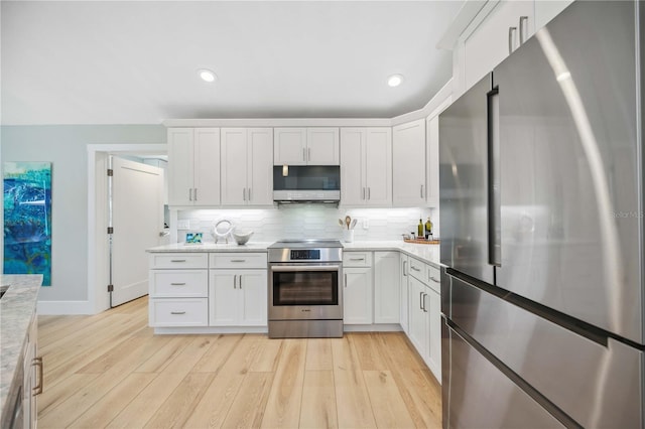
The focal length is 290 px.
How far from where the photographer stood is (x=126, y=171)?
4117 mm

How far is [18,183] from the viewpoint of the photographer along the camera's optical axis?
3.65 m

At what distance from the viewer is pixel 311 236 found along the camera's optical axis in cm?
367

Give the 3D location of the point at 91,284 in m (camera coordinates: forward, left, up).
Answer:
(3.67, 2.91, -0.88)

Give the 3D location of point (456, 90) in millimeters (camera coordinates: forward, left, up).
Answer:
(1838, -843, 786)

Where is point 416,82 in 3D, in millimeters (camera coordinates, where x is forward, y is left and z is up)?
(3062, -991, 1394)

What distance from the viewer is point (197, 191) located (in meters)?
3.37

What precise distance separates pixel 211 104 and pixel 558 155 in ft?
11.3

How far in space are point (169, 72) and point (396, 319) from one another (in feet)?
11.3

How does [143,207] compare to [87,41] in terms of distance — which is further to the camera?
[143,207]

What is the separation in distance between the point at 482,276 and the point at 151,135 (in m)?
3.99

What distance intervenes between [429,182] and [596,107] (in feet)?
7.97

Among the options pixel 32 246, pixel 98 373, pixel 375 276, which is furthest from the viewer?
pixel 32 246

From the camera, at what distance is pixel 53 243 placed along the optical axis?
366 centimetres

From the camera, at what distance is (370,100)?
334 cm

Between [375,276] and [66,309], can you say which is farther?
[66,309]

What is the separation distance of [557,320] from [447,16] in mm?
2494

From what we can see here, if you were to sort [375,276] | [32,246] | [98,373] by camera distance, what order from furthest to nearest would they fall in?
[32,246], [375,276], [98,373]

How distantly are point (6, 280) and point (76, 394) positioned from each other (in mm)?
1077

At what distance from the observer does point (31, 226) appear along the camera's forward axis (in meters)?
3.64

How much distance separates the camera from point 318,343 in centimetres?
281

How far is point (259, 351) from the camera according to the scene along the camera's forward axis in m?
2.66

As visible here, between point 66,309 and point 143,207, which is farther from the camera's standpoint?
point 143,207
